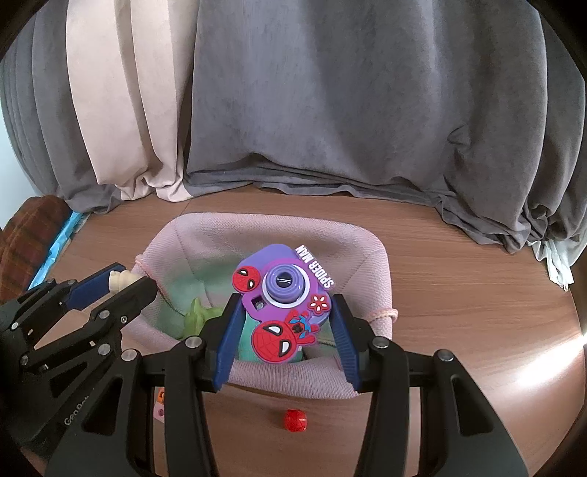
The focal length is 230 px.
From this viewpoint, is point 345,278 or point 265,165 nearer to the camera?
point 345,278

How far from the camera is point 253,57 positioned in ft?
0.77

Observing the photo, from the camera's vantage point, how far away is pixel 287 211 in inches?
16.00

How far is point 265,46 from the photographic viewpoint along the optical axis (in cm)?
22.7

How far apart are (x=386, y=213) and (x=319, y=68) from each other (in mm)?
279

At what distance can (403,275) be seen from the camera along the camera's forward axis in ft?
0.96

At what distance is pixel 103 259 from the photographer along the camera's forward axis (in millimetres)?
351

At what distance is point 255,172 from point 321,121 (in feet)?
0.56

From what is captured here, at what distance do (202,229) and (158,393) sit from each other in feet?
0.62

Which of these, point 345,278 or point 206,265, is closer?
point 345,278

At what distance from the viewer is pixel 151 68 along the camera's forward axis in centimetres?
23.1

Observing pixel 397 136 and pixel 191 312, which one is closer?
pixel 191 312

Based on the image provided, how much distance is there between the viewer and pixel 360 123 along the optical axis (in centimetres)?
32.6

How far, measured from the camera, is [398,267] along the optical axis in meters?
0.30

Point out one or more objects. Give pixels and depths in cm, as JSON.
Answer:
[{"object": "green toy", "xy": [196, 317], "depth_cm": 19.0}, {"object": "small red ball", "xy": [295, 420], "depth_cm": 15.5}, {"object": "pink fabric basket", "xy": [367, 253], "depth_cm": 18.4}]

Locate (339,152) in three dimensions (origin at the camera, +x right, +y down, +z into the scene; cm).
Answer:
(9.4, -15.7, 38.2)

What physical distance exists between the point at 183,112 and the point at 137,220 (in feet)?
0.86

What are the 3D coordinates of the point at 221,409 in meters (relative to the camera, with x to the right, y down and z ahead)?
(-0.072, 0.187, 0.185)
